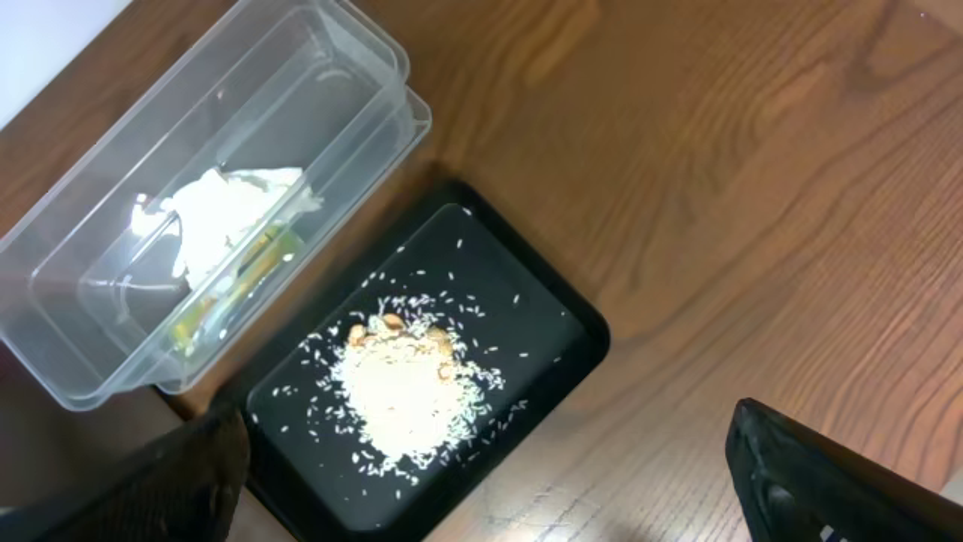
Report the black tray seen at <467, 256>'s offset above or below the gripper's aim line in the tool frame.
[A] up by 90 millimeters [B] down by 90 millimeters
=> B
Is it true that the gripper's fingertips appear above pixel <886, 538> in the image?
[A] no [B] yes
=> B
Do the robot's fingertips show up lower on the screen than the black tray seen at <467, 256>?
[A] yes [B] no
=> A
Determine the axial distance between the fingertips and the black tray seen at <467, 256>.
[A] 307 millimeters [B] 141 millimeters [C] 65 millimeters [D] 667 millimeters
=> A
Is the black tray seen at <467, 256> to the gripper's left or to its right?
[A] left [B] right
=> A
